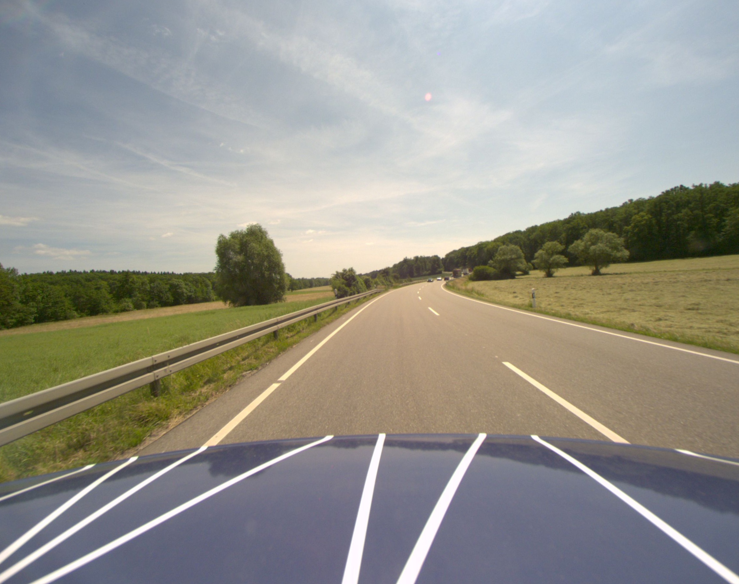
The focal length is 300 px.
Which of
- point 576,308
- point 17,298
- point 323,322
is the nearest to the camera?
point 323,322

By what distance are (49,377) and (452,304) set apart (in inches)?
741

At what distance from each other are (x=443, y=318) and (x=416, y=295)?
19.6m

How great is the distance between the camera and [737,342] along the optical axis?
10.2 meters

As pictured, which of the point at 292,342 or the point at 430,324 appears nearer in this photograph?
the point at 292,342

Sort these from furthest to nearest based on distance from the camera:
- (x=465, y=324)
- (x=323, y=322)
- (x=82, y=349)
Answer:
(x=82, y=349) > (x=323, y=322) > (x=465, y=324)

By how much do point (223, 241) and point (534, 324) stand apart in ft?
182

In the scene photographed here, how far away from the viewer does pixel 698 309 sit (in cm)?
1688

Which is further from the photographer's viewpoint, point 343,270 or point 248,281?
point 248,281

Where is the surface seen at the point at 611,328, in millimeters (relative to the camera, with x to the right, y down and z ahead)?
(7408, 1119, 8804)

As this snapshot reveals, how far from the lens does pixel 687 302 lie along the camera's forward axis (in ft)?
64.7

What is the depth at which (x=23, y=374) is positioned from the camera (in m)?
11.8

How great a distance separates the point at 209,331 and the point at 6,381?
9781mm

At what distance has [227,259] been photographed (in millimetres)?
54120

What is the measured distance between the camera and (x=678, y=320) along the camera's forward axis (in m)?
14.4

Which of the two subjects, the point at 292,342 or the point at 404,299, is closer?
the point at 292,342

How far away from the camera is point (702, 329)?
12131 millimetres

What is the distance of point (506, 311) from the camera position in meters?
15.1

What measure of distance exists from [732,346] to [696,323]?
17.0 feet

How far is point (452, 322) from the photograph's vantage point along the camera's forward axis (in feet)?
38.7

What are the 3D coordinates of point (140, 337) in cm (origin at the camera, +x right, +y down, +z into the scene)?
(-1477, 290, 1997)

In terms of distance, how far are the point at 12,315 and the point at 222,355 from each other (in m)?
115

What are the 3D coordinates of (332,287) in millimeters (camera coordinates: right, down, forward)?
(-4734, -623, 38923)
